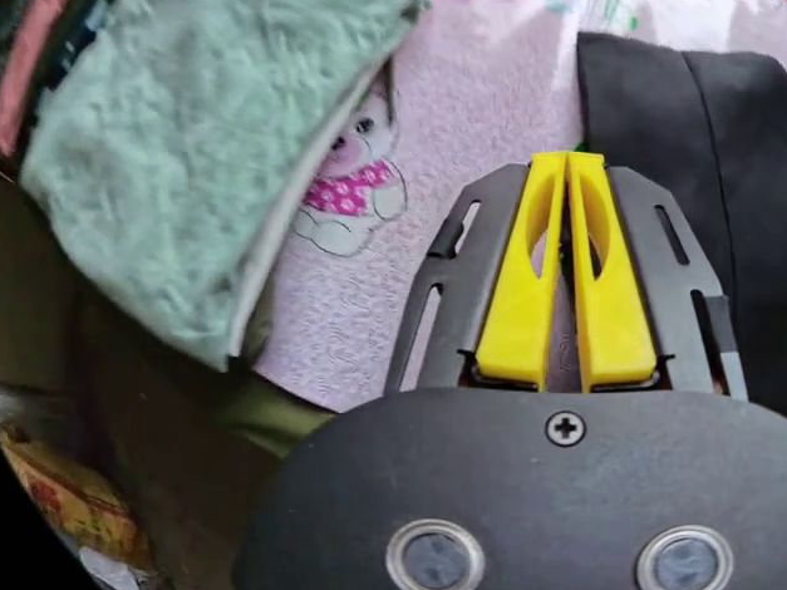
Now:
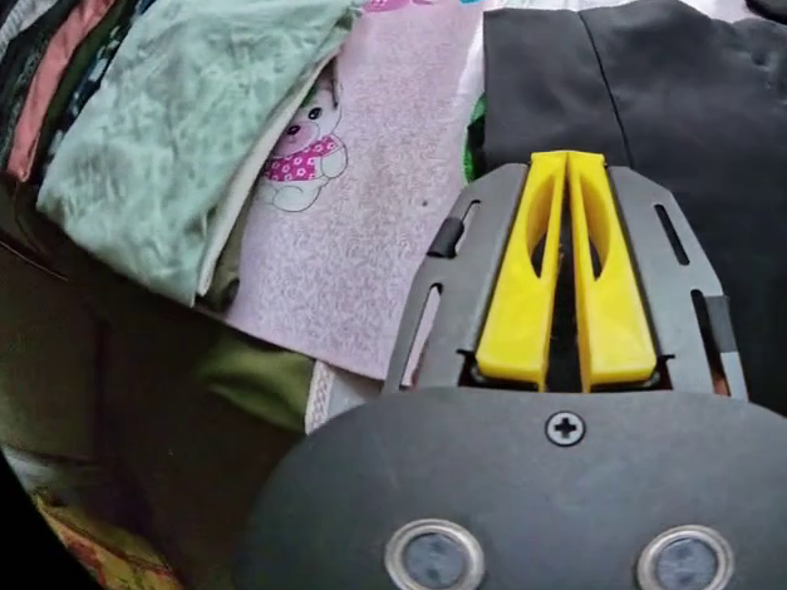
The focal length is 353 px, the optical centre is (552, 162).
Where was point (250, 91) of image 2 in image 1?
[288, 98]
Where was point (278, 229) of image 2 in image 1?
[319, 274]
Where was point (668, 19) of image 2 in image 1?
[769, 83]
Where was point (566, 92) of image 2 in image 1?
[679, 175]
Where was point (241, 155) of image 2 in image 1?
[277, 190]
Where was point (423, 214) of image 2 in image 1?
hidden
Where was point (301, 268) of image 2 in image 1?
[350, 325]
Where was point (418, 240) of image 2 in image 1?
hidden
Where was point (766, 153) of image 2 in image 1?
out of view
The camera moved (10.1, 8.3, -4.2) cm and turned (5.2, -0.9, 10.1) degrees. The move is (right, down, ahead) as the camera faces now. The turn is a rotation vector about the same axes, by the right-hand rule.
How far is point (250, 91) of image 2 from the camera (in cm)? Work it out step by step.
Match in image 1: (288, 98)
Lens distortion: too large to triangulate
Depth by eye ≈ 28.7 cm
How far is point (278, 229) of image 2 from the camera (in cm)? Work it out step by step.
Match in image 1: (319, 274)
Lens distortion: too large to triangulate
Depth by eye ≈ 28.6 cm
